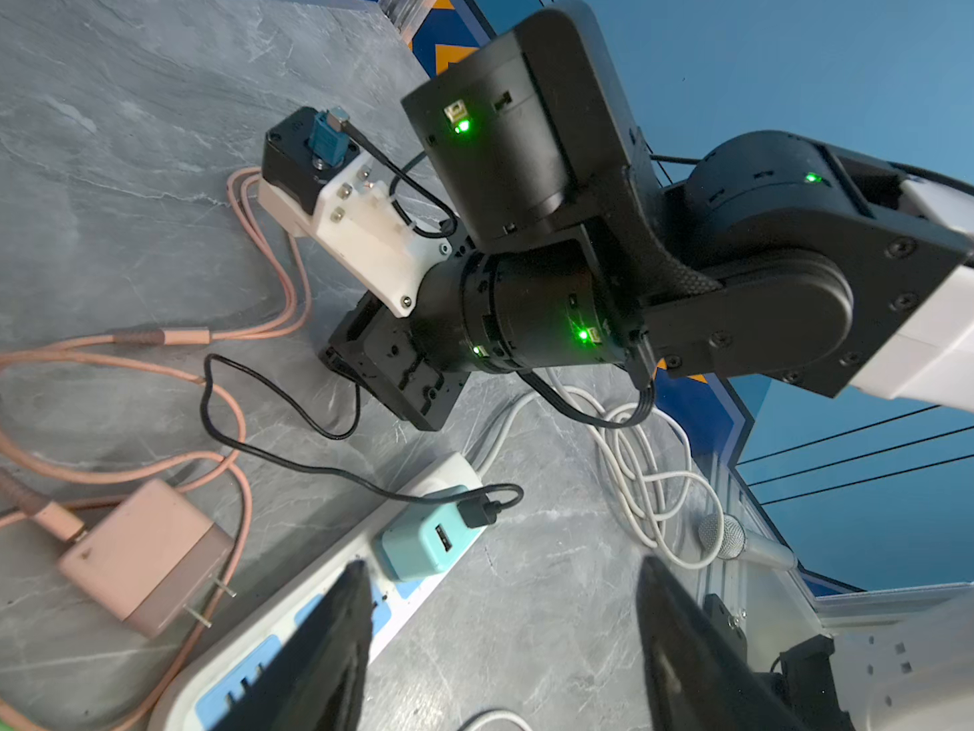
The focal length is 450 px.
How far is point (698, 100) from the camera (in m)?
0.510
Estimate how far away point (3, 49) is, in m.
0.247
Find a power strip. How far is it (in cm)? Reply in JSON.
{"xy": [213, 681], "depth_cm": 18.0}
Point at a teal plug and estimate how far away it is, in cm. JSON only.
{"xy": [423, 542], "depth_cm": 21.6}
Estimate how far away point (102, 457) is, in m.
0.206
